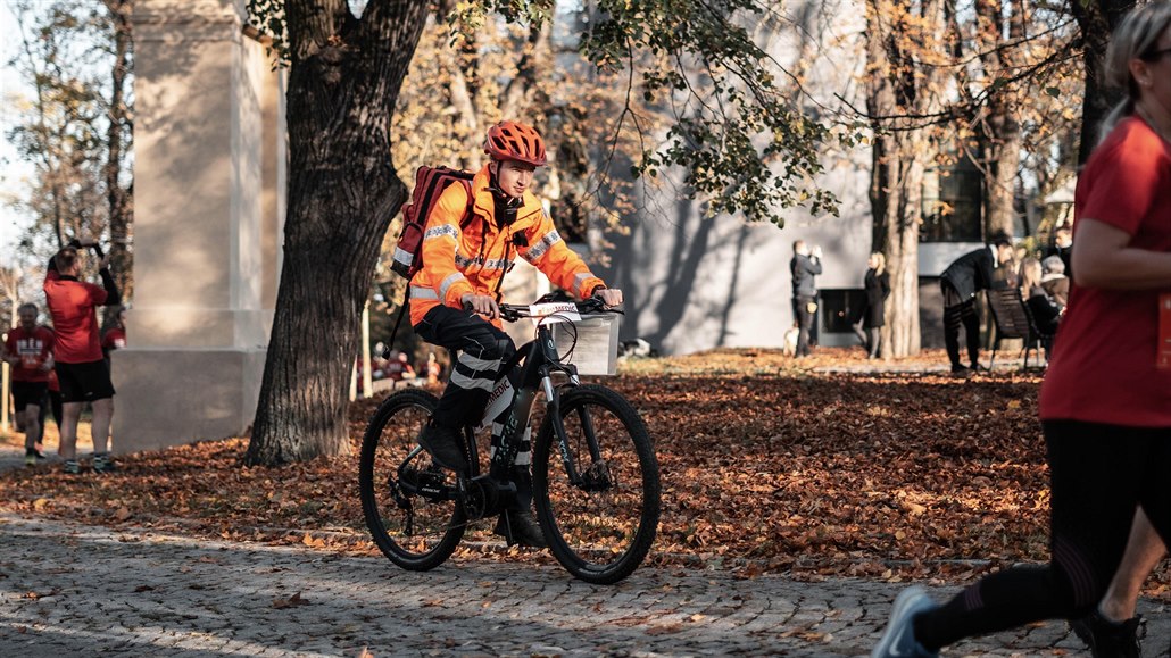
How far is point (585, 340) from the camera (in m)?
6.61
